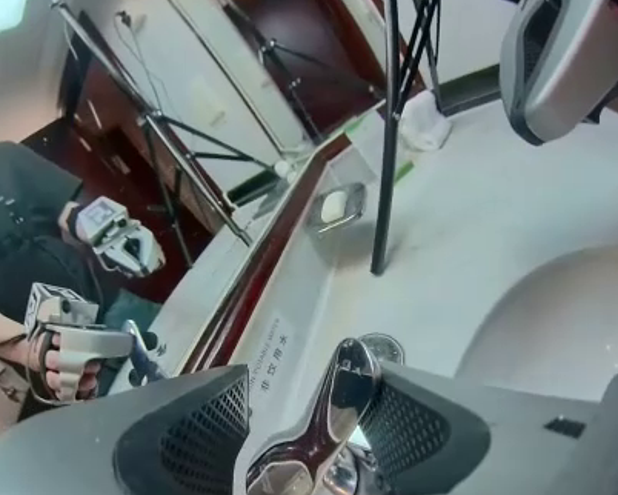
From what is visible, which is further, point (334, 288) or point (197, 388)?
point (334, 288)

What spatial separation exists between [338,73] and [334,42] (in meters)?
0.094

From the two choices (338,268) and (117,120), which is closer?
(338,268)

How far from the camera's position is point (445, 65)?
1.561 feet

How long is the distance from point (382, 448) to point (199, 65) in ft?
3.159

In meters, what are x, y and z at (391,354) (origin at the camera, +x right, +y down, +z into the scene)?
(0.083, 0.107, 0.214)

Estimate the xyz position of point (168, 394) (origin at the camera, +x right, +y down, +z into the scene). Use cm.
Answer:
(-5.1, 5.4, 6.9)

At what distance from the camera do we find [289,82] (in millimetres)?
626

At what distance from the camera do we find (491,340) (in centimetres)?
17.2

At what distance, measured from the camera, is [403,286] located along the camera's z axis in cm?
27.0

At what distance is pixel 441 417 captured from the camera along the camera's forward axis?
62 mm

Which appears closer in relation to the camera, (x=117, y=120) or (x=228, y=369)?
(x=228, y=369)

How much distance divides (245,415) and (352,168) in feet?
1.458

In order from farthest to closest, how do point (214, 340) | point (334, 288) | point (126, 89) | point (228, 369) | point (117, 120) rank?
1. point (117, 120)
2. point (126, 89)
3. point (334, 288)
4. point (214, 340)
5. point (228, 369)

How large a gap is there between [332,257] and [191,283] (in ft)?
1.599

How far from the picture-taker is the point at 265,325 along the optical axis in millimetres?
228

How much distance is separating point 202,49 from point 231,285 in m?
0.816

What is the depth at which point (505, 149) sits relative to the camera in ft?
1.116

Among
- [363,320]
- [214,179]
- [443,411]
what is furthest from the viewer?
[214,179]

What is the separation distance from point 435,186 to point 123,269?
22.38 inches

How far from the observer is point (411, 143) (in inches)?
19.32

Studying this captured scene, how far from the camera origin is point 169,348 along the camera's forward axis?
441 mm

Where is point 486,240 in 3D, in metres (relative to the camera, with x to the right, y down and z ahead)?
(0.217, -0.008, 0.245)
